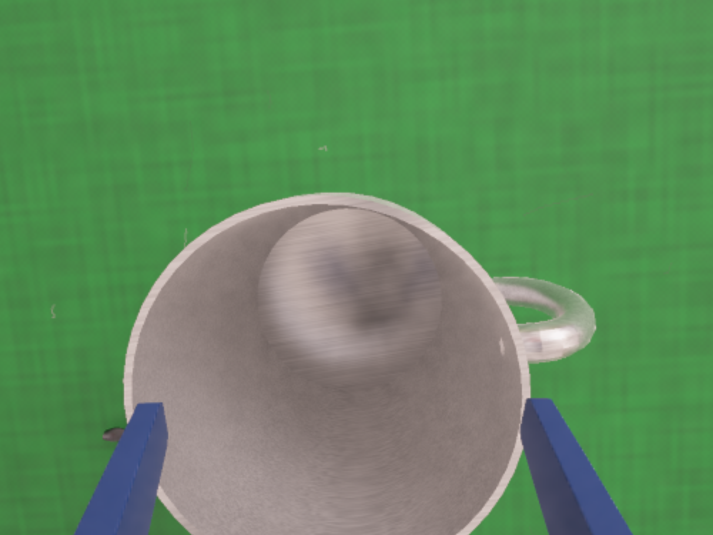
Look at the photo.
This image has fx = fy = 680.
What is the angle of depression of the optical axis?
About 82°
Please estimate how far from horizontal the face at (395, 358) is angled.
About 0°
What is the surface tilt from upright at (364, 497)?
About 2°
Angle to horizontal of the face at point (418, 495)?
About 89°
